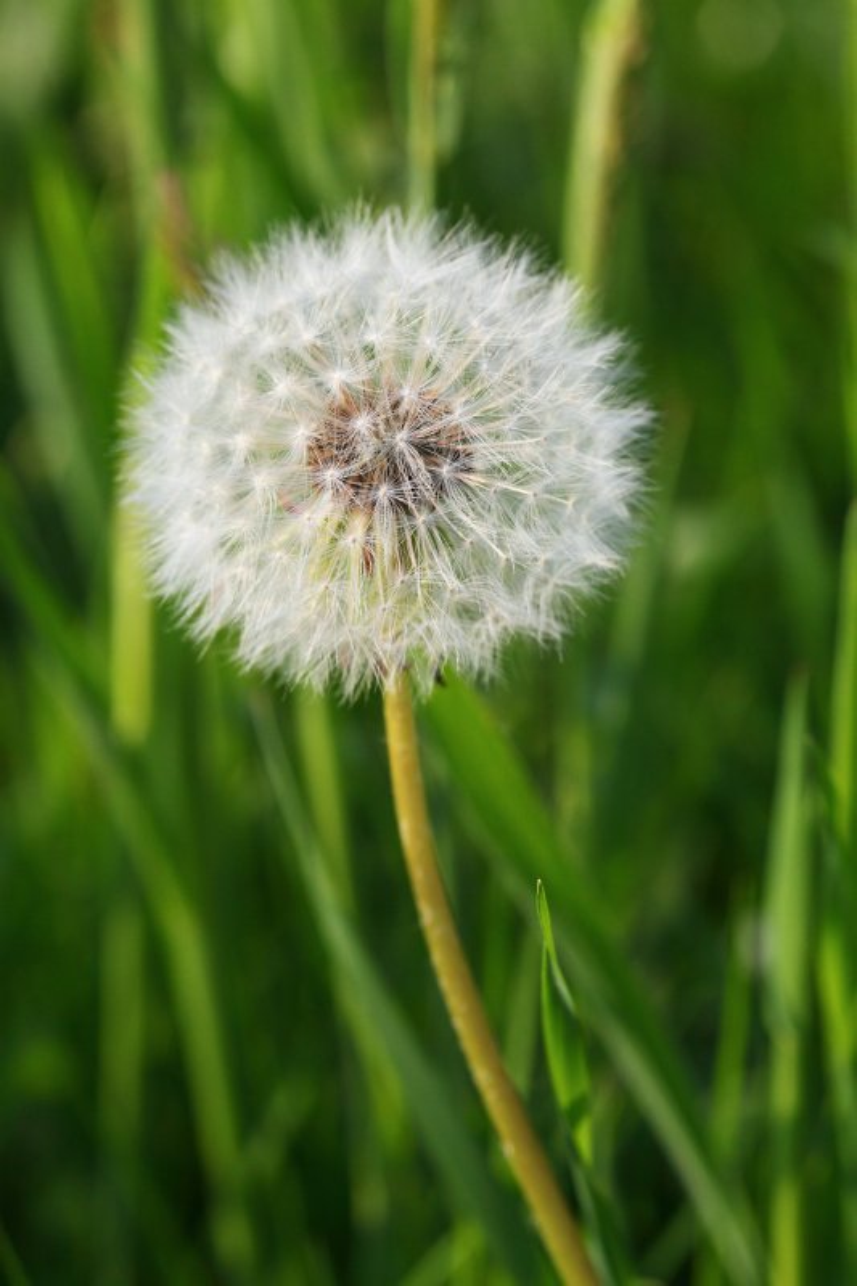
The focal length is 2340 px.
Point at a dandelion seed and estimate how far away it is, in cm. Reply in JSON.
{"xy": [383, 454], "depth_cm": 19.9}
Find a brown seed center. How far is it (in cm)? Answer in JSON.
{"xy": [386, 449], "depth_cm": 20.0}
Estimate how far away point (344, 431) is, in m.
0.203
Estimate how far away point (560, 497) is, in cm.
20.6
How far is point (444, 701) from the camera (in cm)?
19.9
